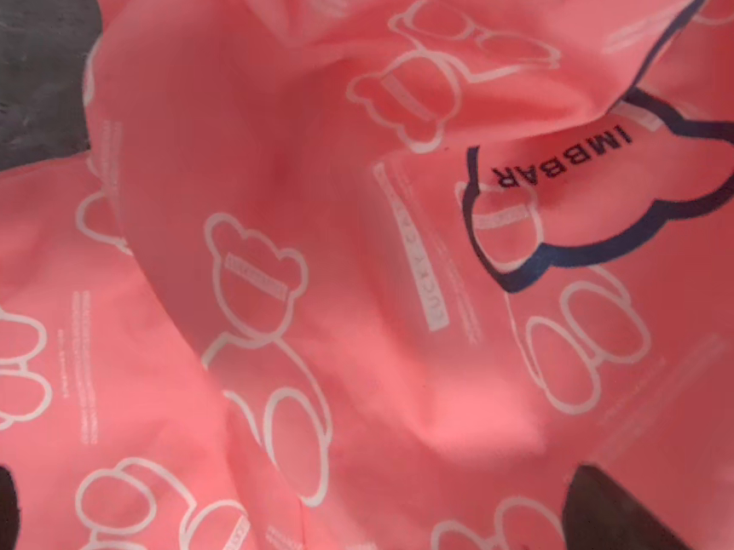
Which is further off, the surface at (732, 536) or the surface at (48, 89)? The surface at (48, 89) lies farther out.
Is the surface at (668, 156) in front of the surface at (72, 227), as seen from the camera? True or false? false
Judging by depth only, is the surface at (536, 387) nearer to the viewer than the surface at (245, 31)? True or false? false
